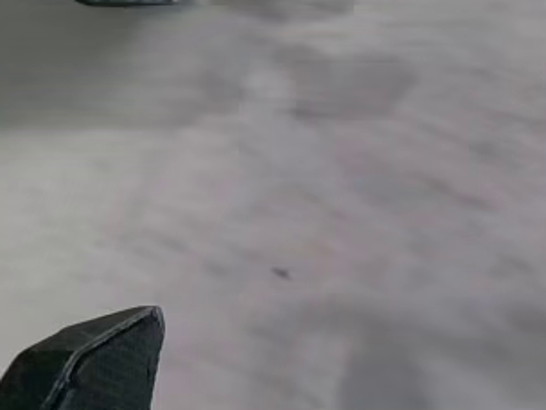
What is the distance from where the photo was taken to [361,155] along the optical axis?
218 mm

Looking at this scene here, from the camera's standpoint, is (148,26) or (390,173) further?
(148,26)

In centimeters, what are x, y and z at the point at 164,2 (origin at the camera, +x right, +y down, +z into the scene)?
(-3.8, -7.1, 26.2)

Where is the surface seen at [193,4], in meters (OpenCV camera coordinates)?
(-0.028, -0.071, 0.262)

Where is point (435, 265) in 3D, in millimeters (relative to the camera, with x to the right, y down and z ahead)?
(45, 17, 193)

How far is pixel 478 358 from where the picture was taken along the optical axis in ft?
0.578

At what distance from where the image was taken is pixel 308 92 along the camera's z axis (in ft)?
0.770

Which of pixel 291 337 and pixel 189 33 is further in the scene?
pixel 189 33

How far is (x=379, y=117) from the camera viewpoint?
0.226 metres

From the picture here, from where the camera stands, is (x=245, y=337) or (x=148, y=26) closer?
(x=245, y=337)

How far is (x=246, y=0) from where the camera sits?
0.262 meters

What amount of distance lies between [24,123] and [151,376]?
0.505ft

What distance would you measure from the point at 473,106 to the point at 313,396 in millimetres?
110

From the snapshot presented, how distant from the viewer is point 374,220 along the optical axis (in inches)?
8.01

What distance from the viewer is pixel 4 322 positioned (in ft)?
0.634

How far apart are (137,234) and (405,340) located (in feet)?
0.267

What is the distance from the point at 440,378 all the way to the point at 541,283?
0.041 meters

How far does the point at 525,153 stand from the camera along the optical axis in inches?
8.42

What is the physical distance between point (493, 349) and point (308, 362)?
0.048 m

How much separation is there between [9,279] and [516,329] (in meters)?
0.138

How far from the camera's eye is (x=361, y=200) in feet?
0.683
